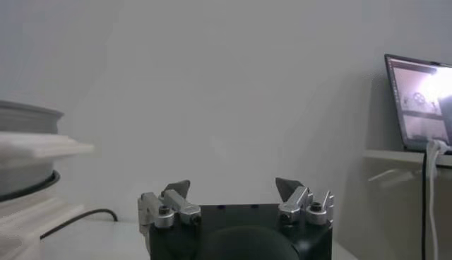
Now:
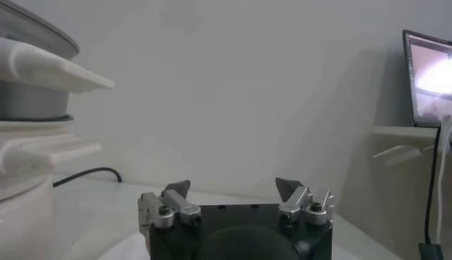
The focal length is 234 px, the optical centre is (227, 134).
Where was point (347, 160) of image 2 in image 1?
[343, 184]
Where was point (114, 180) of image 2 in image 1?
[110, 220]
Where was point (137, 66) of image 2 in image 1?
[130, 108]
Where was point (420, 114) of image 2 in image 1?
[409, 136]
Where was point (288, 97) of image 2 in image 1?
[278, 126]
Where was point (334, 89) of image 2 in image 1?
[323, 115]
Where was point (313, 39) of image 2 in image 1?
[298, 69]
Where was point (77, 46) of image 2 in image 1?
[62, 114]
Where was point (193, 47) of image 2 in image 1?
[182, 86]
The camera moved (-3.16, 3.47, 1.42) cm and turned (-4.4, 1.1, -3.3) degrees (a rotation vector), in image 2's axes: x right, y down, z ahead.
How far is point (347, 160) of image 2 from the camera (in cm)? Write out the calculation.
Same point in image 1: (343, 184)
Lens distortion: small
Without the rotation = (343, 184) rotated by (4.4, -1.1, 3.3) degrees = (333, 171)
Disparity in x = 333 - 347 = -14 px
Pixels from centre = 333 - 227 = 106 px
Depth = (focal length * move right - pixels from centre * move ahead) / disparity = (234 * (-3.16) - 106 * 1.42) / (-14) = (-739.44 - 150.52) / (-14) = -889.96 / (-14) = 63.6 cm
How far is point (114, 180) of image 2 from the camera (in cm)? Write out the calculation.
Same point in image 1: (110, 220)
Lens distortion: small
Without the rotation = (110, 220) rotated by (4.4, -1.1, 3.3) degrees = (103, 194)
Disparity in y = 194 - 180 = 14 px
Pixels from centre = 194 - 134 = 60 px
Depth = (focal length * move down - pixels from centre * move ahead) / disparity = (234 * 3.47 - 60 * 1.42) / 14 = (811.98 - 85.2) / 14 = 726.78 / 14 = 51.9 cm
